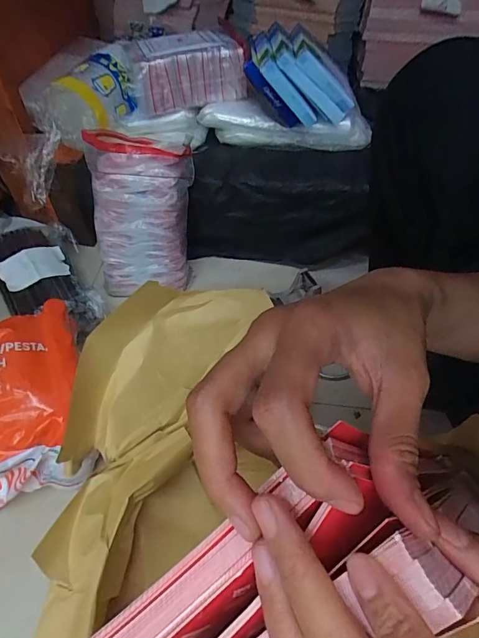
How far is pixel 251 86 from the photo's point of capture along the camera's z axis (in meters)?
0.637

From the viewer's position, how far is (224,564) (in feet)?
0.464

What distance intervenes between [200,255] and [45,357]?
0.362 meters

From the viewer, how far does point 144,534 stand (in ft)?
1.461

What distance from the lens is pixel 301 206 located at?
2.096ft

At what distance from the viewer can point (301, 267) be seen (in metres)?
0.729

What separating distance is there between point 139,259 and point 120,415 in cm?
28.9

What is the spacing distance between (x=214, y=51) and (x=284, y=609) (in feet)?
2.300

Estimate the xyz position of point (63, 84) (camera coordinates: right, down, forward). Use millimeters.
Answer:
(-248, -331, 568)

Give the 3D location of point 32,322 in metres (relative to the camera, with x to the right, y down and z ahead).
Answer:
(-0.247, 0.004, 0.479)

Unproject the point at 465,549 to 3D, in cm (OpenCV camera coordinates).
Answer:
(7.3, 7.5, 13.1)

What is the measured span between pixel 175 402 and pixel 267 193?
1.183 feet

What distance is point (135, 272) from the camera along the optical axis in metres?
0.656

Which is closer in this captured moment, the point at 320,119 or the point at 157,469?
the point at 157,469

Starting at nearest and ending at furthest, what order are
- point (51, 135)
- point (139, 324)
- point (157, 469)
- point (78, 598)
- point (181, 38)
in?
point (78, 598) < point (157, 469) < point (139, 324) < point (51, 135) < point (181, 38)

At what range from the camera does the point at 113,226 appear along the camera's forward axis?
60.9 centimetres

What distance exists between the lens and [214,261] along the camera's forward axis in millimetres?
747

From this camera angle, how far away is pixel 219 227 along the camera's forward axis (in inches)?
27.10

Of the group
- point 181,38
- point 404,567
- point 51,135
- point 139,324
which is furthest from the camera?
point 181,38

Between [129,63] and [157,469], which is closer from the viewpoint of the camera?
[157,469]

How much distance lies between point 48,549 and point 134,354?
191mm

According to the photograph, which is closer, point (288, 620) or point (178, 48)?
point (288, 620)
